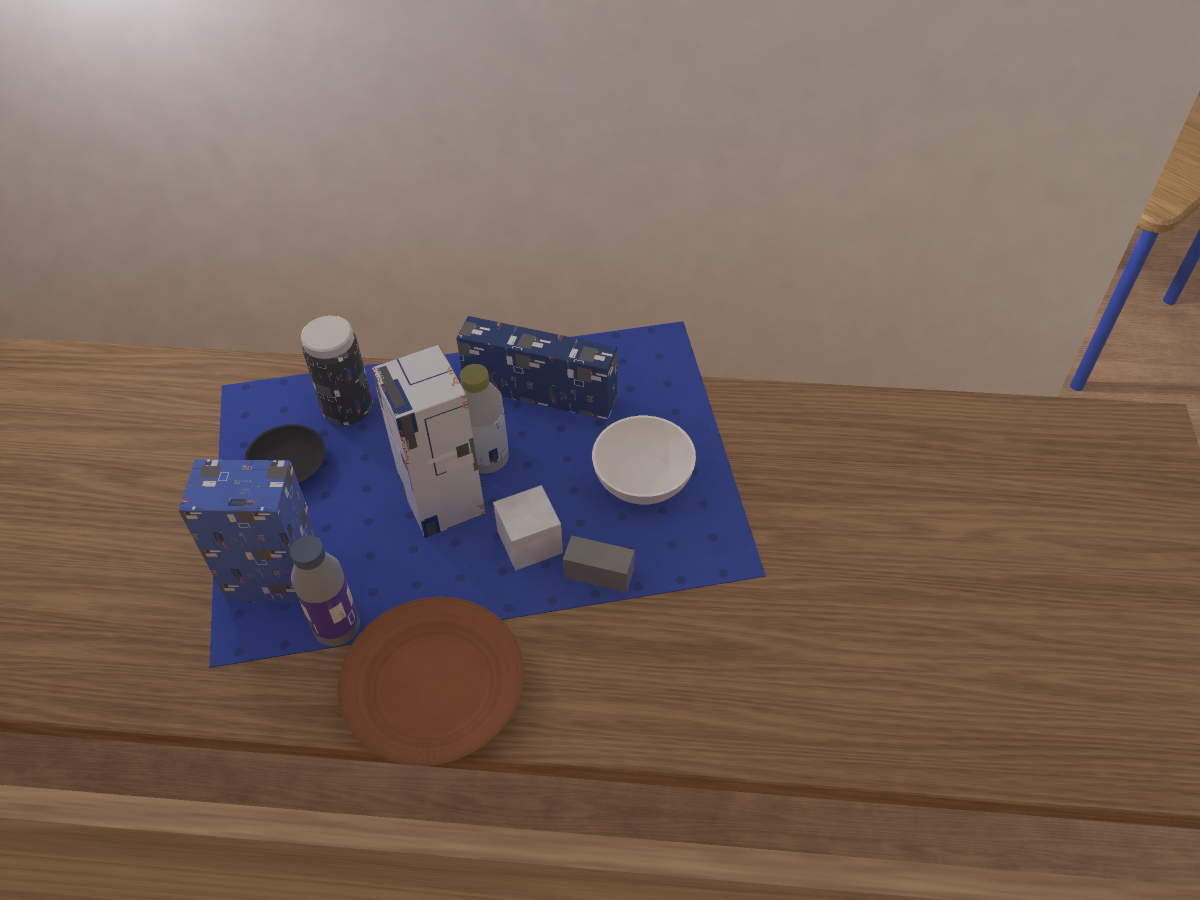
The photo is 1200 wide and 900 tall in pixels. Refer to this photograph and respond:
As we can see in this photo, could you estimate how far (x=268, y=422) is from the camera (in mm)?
1319

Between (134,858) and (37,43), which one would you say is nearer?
(134,858)

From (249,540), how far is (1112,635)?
0.867 m

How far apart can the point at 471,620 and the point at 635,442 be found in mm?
288

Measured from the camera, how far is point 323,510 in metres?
1.238

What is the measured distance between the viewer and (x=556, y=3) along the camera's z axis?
134.5 centimetres

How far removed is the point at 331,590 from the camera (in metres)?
1.060

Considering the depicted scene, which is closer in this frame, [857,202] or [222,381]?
[222,381]

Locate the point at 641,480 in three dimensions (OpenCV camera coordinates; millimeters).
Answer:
(47, 34, 1253)

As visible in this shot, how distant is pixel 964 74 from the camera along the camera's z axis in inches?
53.93

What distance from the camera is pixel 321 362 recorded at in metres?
1.226

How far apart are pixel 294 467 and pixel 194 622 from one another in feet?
0.692

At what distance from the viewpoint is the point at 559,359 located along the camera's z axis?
1256 mm

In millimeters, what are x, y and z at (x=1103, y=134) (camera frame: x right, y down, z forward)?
(643, -403, 1418)

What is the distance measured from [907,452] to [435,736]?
2.030 ft

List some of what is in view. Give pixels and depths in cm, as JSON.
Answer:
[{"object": "bottle", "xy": [323, 592], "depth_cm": 105.5}, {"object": "plate", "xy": [430, 681], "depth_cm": 110.0}]

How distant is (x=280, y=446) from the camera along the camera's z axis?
1290 mm

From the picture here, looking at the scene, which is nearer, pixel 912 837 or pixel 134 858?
pixel 134 858
